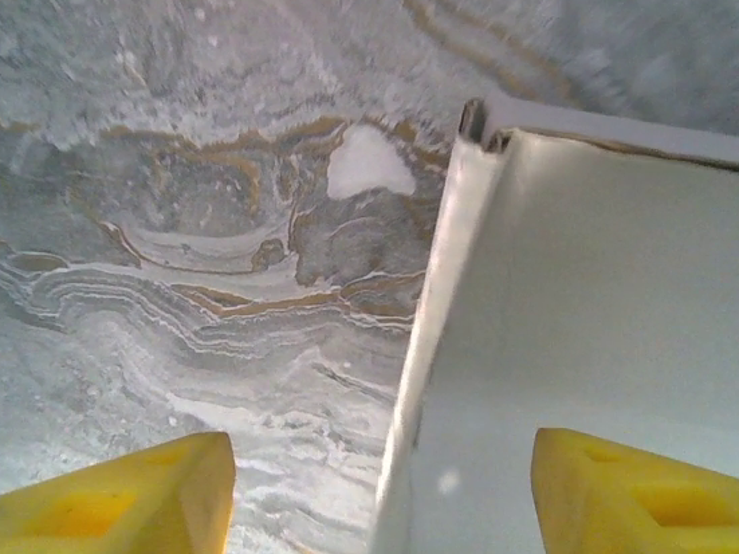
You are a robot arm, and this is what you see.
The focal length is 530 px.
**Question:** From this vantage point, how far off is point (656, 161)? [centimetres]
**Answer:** About 11.6 centimetres.

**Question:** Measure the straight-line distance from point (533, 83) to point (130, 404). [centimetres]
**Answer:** About 13.6 centimetres.

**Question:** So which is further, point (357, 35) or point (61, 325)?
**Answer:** Point (61, 325).

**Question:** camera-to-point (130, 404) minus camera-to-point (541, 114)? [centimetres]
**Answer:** About 3.0 centimetres.

